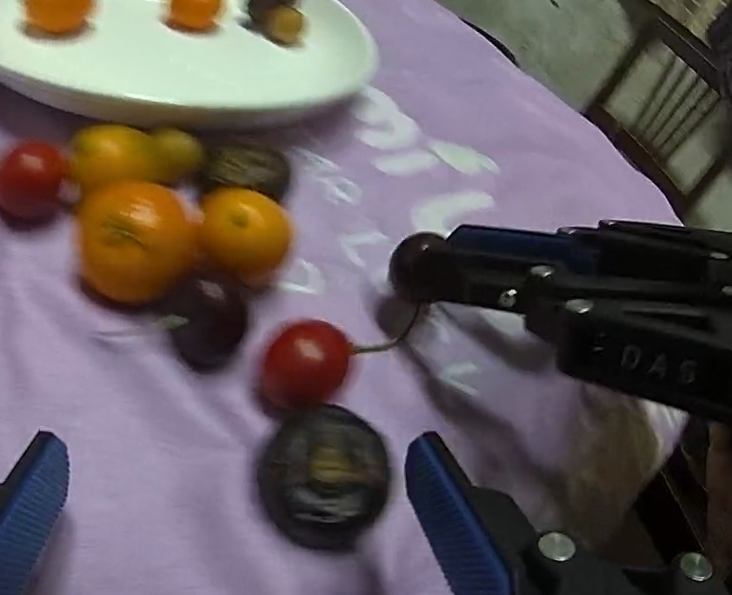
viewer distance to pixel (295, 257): 21.6 centimeters
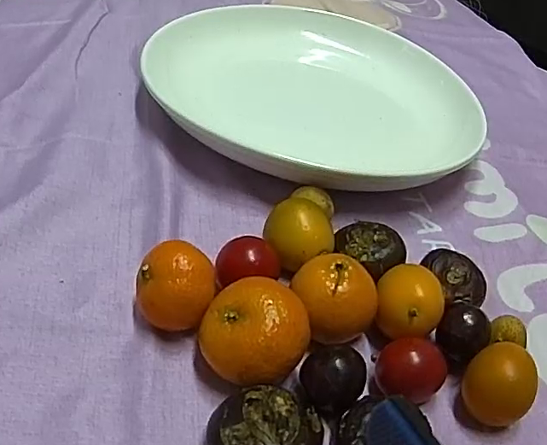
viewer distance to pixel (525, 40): 150.5 centimeters
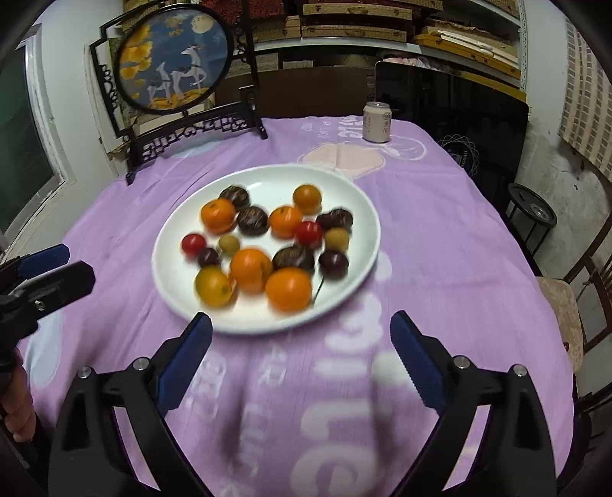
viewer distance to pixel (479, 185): 107.6 centimeters
